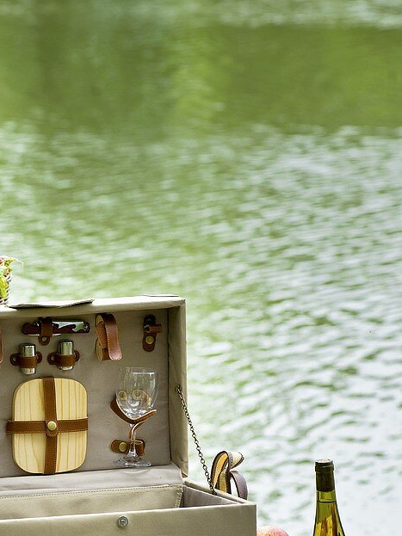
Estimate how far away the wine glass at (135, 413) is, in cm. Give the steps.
Edge pixels: (139, 368), (129, 467)
Real size ≈ 23.0 cm
Apparent size = sqrt((139 - 129)^2 + (467 - 368)^2) = 100 px
Focal length ≈ 2420 px
Depth = focal length * real size / apparent size = 2420 * 23.0 / 100 = 556.6 cm
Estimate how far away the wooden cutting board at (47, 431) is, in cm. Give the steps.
Edge pixels: (47, 376), (47, 474)
Real size ≈ 22.6 cm
Apparent size = 474 - 376 = 98 px
Depth = focal length * real size / apparent size = 2420 * 22.6 / 98 = 558.1 cm
